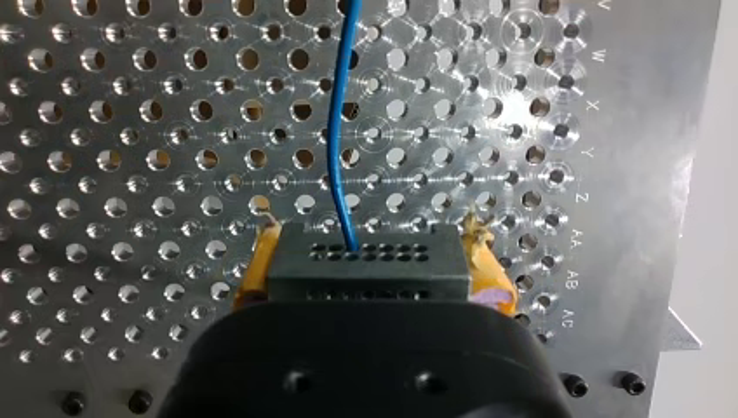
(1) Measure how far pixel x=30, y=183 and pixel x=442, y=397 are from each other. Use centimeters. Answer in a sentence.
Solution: The real-world distance between pixel x=30, y=183 and pixel x=442, y=397 is approximately 21.6 centimeters.
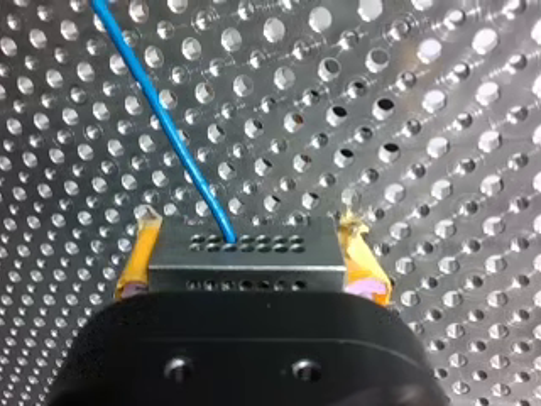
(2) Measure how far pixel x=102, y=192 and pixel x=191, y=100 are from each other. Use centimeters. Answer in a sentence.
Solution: The real-world distance between pixel x=102, y=192 and pixel x=191, y=100 is approximately 8.5 centimeters.
